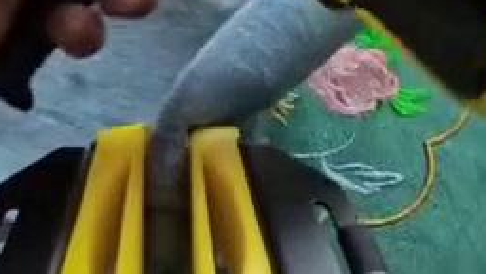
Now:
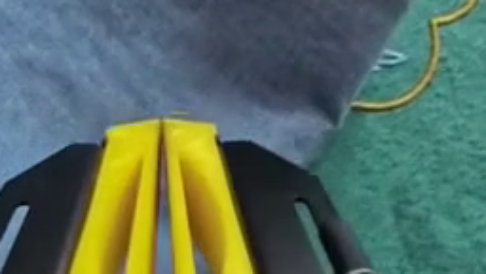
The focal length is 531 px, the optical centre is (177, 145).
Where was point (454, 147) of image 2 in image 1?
[453, 249]
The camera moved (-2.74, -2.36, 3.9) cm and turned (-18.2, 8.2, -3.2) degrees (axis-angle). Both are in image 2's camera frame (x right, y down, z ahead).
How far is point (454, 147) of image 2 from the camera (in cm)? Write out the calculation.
Match in image 1: (453, 249)
Lens distortion: too large to triangulate
Depth ~ 22.5 cm
